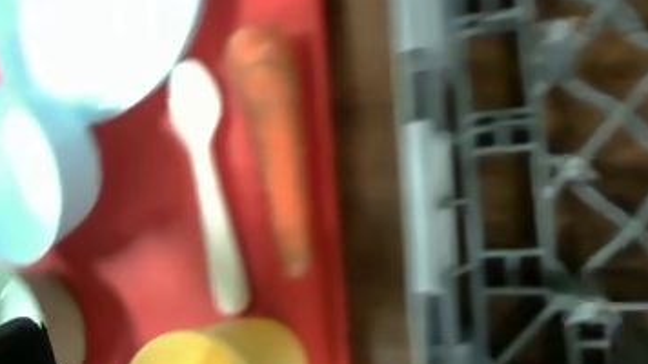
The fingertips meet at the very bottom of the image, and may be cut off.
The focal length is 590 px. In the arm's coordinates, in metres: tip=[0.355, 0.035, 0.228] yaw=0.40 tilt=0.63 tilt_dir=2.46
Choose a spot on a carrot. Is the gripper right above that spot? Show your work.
Carrot: at (261, 60)
Where the gripper would land: (445, 263)
Gap right in the picture ≈ -0.107 m
Gap up in the picture ≈ 0.102 m
Picture right, in the arm's axes = (cos(yaw), sin(yaw)) = (cos(0.40), sin(0.40)) = (0.921, 0.389)
Picture up, in the arm's axes = (-sin(yaw), cos(yaw)) = (-0.389, 0.921)
Move = gap right * picture right + gap up * picture up = -0.107 * (0.921, 0.389) + 0.102 * (-0.389, 0.921) = (-0.138, 0.052) m
Target = tip + move = (0.355, 0.035) + (-0.138, 0.052) = (0.217, 0.087) m
Length of the move = sqrt((-0.138)^2 + 0.052^2) = 0.147 m
Lined up (within 0.02 m)? 0.147 >= 0.02, so no
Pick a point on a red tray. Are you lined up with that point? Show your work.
Red tray: at (131, 268)
Where the gripper would land: (445, 263)
Gap right in the picture ≈ -0.217 m
Gap up in the picture ≈ -0.020 m
Picture right, in the arm's axes = (cos(yaw), sin(yaw)) = (cos(0.40), sin(0.40)) = (0.921, 0.389)
Picture up, in the arm's axes = (-sin(yaw), cos(yaw)) = (-0.389, 0.921)
Move = gap right * picture right + gap up * picture up = -0.217 * (0.921, 0.389) + (-0.020) * (-0.389, 0.921) = (-0.192, -0.103) m
Target = tip + move = (0.355, 0.035) + (-0.192, -0.103) = (0.163, -0.068) m
Length of the move = sqrt((-0.192)^2 + (-0.103)^2) = 0.218 m
Lined up (within 0.02 m)? 0.218 >= 0.02, so no
